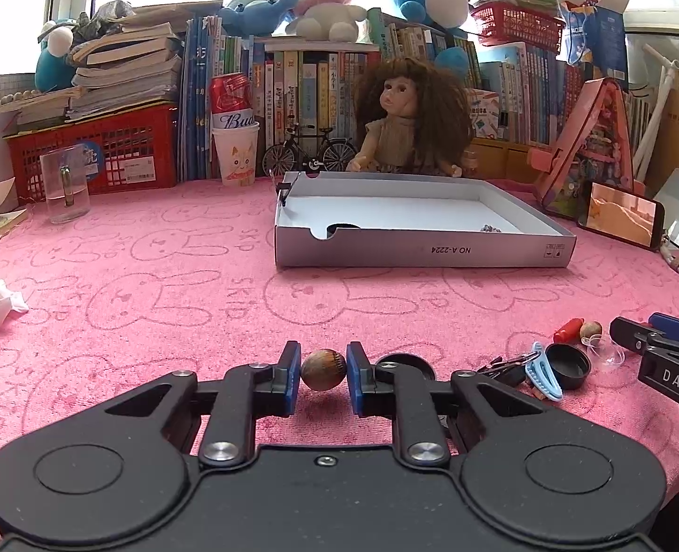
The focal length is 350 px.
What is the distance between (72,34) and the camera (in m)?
0.399

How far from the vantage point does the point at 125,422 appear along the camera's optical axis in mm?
62

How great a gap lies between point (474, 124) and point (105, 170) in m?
0.705

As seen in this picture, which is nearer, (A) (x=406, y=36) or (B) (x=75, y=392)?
(B) (x=75, y=392)

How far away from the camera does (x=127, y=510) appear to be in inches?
1.51

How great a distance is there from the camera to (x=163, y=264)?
11.19 inches

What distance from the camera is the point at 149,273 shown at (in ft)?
0.878

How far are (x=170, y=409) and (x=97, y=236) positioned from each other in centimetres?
37.1

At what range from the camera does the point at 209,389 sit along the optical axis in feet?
0.308

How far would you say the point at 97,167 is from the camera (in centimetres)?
50.9

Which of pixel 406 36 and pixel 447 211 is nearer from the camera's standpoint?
pixel 447 211

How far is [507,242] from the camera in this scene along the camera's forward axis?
0.974 ft

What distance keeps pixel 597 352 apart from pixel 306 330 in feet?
0.689

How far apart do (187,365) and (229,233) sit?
202 millimetres

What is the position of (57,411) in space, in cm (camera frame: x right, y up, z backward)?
(-14.9, -7.4, -13.1)

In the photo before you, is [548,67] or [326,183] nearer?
[326,183]

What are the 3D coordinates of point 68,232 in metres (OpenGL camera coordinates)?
(-0.348, 0.054, -0.349)

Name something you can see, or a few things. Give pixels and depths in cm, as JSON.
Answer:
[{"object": "round brown walnut", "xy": [323, 369], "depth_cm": 14.3}]
